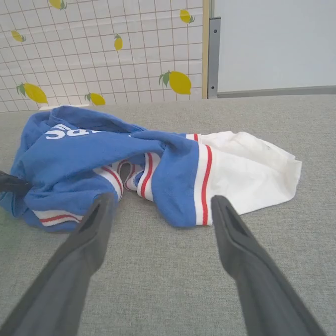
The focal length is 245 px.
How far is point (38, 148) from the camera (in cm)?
23.4
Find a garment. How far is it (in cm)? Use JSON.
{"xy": [134, 158], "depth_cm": 25.5}
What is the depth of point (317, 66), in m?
0.900
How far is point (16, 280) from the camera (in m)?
0.218
